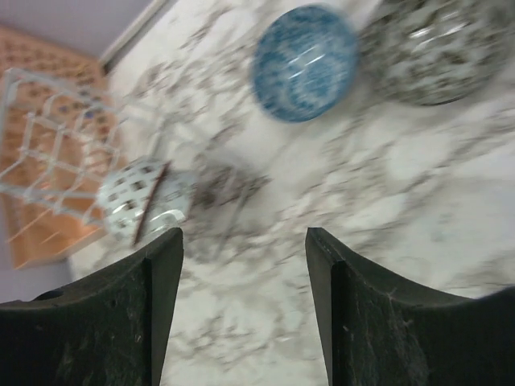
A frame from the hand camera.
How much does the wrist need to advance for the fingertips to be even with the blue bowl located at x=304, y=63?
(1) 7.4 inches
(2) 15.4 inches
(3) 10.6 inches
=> (3)
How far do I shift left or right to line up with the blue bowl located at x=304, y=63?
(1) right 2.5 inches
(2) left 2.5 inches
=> (1)
